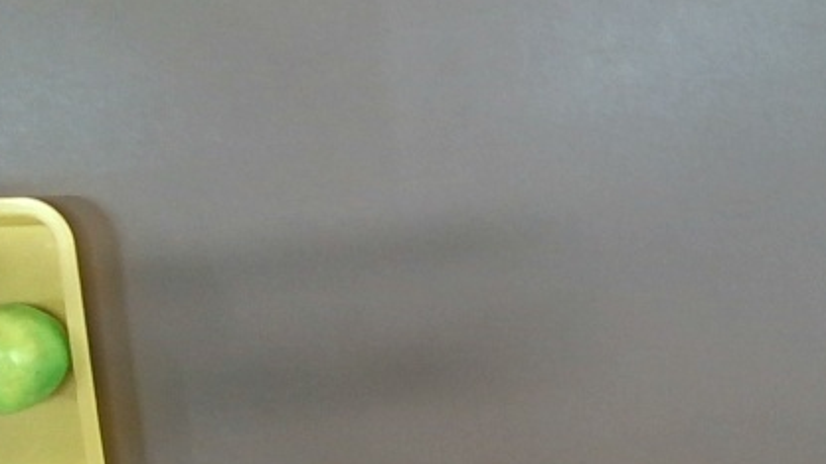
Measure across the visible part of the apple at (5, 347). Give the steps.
True span ≈ 7.9 cm
Edge pixels: (5, 305), (5, 413)
Apparent span = 413 − 305 = 108 px
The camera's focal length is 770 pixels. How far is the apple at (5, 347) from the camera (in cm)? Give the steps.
Distance = focal length × true span ÷ apparent span = 770 × 7.9 ÷ 108 = 56.3 cm
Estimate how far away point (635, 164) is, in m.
0.55
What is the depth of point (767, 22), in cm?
52.2
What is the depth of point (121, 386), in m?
0.62
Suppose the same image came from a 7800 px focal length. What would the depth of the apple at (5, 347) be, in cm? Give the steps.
Distance = focal length × true span ÷ apparent span = 7800 × 7.9 ÷ 108 = 570.6 cm
